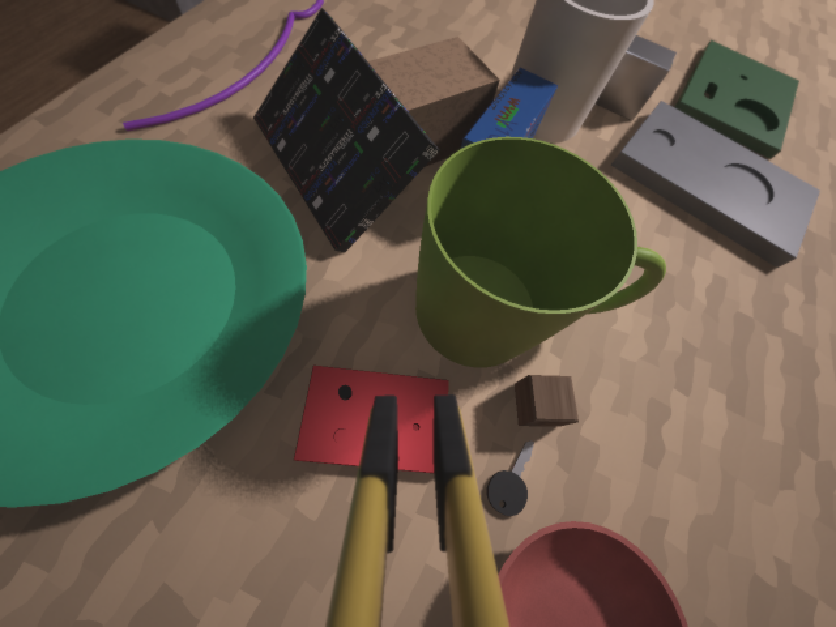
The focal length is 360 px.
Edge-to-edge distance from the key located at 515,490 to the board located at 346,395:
3 cm
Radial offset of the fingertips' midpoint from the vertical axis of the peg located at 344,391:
4 cm
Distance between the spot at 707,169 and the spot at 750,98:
15 cm
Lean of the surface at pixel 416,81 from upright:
90 deg
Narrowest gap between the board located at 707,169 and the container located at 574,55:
4 cm
